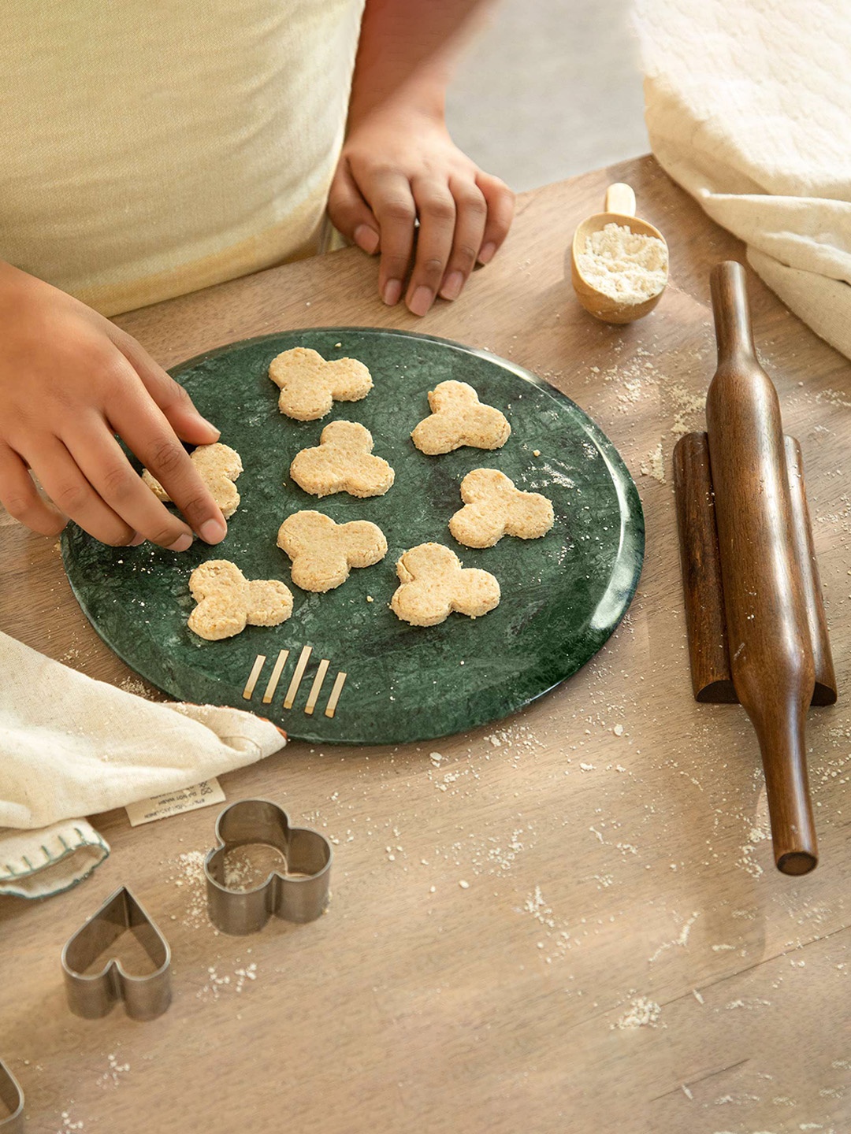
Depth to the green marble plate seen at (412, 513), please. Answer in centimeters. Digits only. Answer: 89.1
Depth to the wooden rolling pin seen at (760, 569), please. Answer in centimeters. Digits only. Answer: 82.3
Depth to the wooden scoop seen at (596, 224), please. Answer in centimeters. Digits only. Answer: 102.6
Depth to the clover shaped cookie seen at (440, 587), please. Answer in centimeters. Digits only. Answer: 84.5
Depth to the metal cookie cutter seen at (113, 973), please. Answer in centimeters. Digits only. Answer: 69.5
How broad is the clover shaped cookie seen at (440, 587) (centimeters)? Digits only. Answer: 5.1
